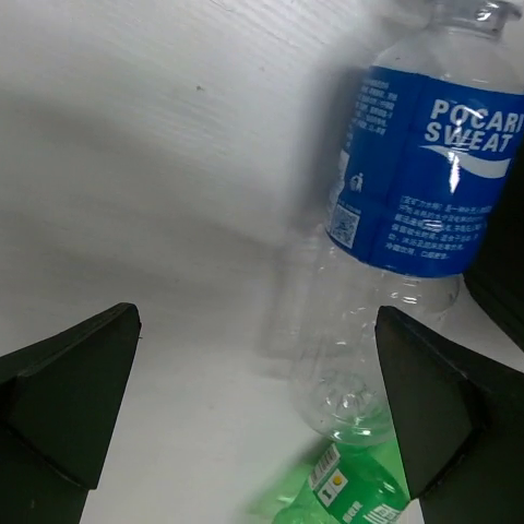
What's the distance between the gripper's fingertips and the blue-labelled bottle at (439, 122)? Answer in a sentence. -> The blue-labelled bottle at (439, 122) lies roughly 87 mm from the fingertips.
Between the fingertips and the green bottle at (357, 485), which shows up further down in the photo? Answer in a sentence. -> The green bottle at (357, 485) is further down in the photo.
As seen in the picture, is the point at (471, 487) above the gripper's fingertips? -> No.
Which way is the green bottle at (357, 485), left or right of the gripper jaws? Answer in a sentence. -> The lateral correction needed for the green bottle at (357, 485) is to the right.
